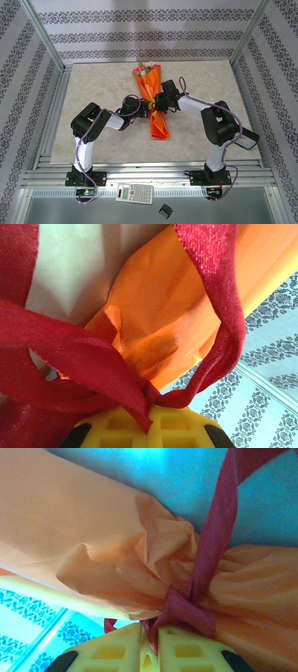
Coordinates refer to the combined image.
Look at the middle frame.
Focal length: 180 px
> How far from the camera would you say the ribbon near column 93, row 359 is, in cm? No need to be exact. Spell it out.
five centimetres
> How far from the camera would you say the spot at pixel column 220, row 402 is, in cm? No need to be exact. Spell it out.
sixty-nine centimetres
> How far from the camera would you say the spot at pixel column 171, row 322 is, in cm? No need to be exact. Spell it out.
seven centimetres
